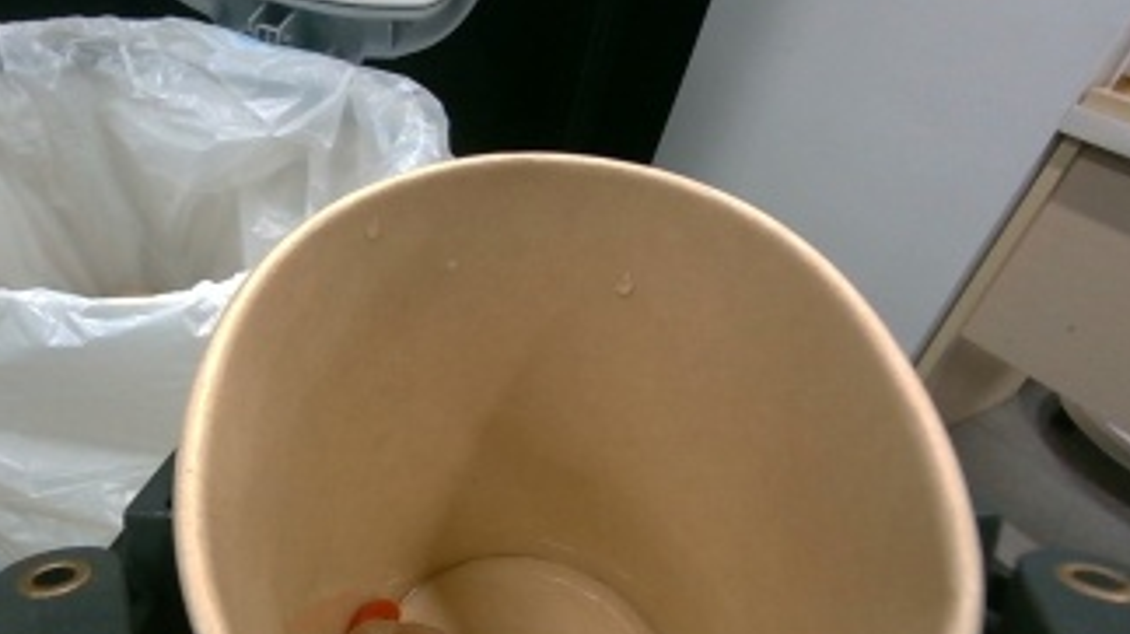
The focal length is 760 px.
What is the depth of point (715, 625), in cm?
12.5
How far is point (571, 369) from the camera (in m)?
0.129
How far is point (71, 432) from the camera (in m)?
0.176
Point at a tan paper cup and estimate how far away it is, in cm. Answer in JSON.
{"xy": [565, 422], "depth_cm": 14.0}
